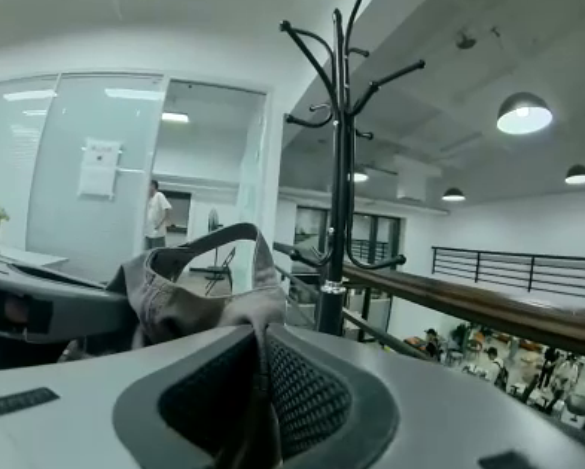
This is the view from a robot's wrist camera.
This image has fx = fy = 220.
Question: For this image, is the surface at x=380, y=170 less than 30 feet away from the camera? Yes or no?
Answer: Yes.

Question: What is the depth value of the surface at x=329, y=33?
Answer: 3.7 feet.

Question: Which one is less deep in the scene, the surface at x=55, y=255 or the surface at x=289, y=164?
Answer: The surface at x=55, y=255.

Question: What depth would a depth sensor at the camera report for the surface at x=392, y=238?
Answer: 20.3 feet.

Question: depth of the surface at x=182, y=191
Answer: 14.4 feet.

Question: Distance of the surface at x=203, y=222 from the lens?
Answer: 14.7 feet.

